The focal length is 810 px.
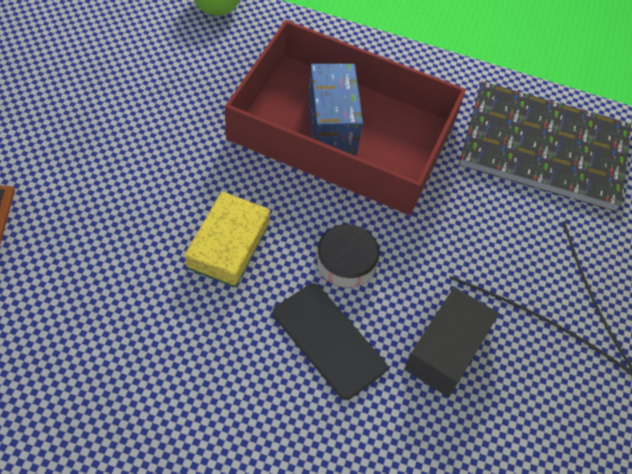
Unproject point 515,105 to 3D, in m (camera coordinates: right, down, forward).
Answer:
(0.316, -0.208, 1.272)

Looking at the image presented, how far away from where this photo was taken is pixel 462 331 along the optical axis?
1.01 metres

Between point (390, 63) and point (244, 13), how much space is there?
29.1cm

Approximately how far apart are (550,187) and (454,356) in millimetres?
352

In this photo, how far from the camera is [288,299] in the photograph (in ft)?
3.52

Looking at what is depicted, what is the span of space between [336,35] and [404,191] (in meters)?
0.36

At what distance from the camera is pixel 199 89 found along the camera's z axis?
1263 millimetres

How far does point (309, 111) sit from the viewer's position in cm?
124.1

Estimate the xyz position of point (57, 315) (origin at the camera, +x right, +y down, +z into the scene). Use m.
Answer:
(-0.331, 0.101, 1.045)

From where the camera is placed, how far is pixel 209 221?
43.00 inches

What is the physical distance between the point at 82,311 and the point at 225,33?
0.54 metres

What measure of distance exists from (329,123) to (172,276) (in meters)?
0.31

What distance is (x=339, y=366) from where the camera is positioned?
1.03 meters

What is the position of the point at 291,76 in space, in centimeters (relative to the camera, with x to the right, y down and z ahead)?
(-4.0, -25.5, 128.8)

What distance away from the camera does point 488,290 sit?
111.1 centimetres

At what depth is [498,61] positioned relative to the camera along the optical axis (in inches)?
91.76

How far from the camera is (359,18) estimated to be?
238.1cm

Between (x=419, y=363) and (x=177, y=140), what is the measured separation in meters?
0.49
